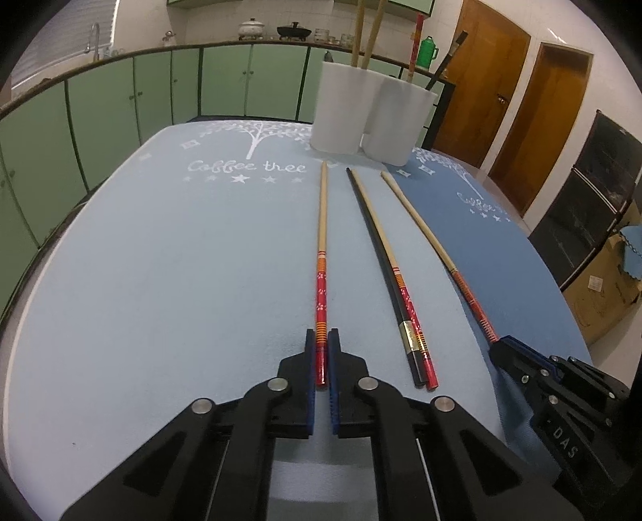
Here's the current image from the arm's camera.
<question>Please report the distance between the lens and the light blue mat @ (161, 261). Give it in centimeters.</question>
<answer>14.4 centimetres.</answer>
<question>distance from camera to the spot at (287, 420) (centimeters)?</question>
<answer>6.1 centimetres.</answer>
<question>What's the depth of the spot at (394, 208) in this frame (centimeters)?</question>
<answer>23.4 centimetres.</answer>
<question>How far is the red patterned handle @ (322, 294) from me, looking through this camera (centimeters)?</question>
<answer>14.9 centimetres.</answer>
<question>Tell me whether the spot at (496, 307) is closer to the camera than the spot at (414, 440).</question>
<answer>No.</answer>
